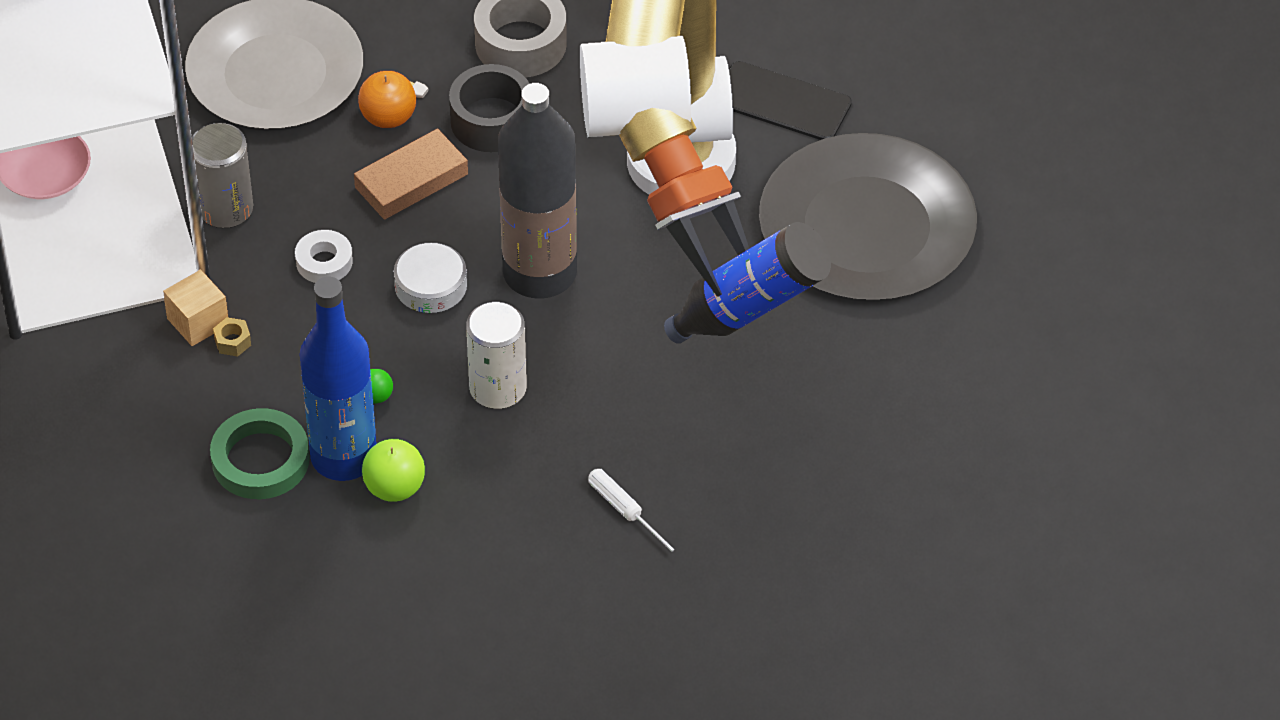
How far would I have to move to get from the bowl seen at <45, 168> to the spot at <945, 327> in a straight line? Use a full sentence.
A straight line from the bowl seen at <45, 168> to the spot at <945, 327> would be 3.6ft long.
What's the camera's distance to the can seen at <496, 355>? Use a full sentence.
The distance from the camera to the can seen at <496, 355> is 14.3ft.
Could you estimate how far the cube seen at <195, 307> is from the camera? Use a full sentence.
The distance from the camera to the cube seen at <195, 307> is 14.6ft.
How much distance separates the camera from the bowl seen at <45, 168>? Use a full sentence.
Looking through the camera, the bowl seen at <45, 168> is about 15.2ft away.
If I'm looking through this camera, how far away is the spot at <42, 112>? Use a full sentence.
Relative to the camera, the spot at <42, 112> sits at a depth of 14.0ft.
